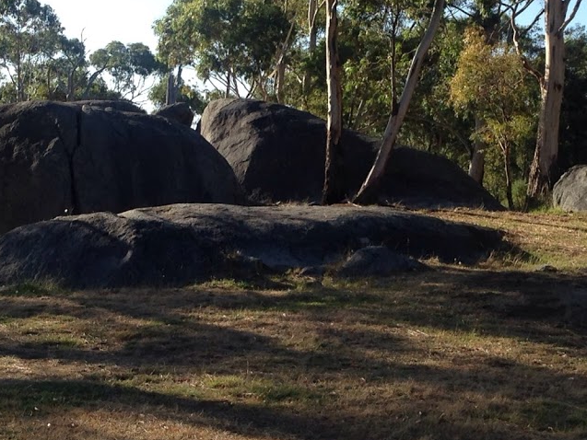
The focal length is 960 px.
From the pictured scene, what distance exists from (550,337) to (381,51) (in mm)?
18316

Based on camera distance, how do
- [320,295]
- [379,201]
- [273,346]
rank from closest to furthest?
[273,346] → [320,295] → [379,201]

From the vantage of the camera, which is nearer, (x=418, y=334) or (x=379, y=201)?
(x=418, y=334)

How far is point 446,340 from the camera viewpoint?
967cm

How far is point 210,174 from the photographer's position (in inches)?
725

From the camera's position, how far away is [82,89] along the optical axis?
4793 centimetres

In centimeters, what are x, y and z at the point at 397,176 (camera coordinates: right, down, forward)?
(247, -105, 2316)

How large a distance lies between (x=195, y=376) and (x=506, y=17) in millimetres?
26952

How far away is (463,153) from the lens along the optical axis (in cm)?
3935

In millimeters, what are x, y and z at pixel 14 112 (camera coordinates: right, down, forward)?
(-5093, -1957, 17286)

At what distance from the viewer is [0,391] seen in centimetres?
758

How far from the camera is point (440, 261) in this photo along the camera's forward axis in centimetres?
1383

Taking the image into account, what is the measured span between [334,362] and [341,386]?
79 centimetres

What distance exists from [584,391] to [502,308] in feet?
9.65

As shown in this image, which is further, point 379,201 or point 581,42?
point 581,42

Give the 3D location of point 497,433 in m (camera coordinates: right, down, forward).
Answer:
(1.42, 1.49, 6.90)

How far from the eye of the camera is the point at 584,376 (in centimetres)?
853

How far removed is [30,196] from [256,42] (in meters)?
17.5

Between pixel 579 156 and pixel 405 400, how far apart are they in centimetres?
2714

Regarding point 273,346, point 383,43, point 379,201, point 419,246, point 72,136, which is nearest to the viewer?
point 273,346

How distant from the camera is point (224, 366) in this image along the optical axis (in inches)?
340

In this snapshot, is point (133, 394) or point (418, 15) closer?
point (133, 394)

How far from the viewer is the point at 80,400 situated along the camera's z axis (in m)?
7.39
